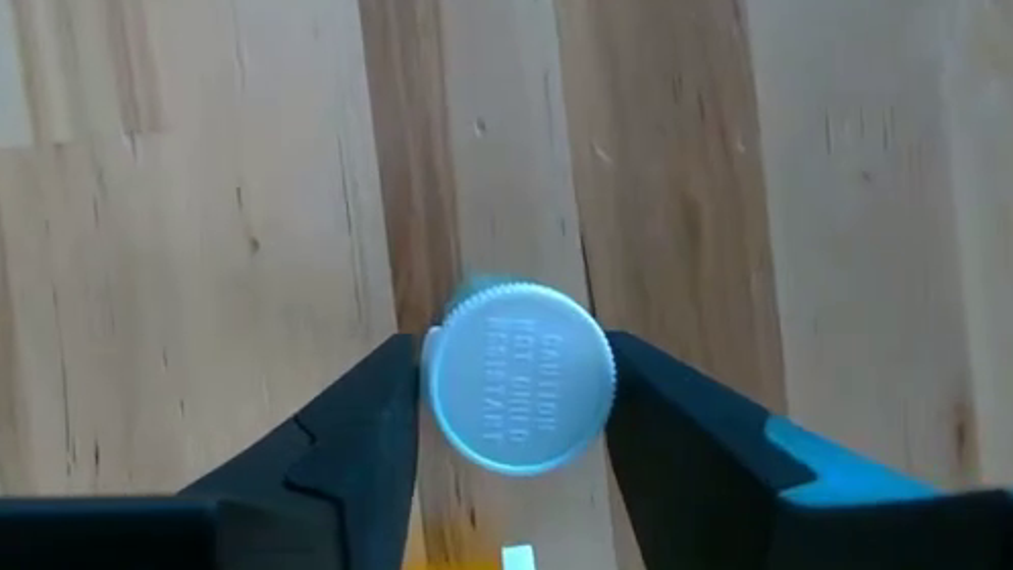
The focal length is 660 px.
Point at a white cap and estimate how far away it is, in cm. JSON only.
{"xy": [518, 353], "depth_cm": 9.0}
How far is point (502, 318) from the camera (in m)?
0.091
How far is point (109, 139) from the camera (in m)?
0.150
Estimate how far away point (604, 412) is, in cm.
9.1
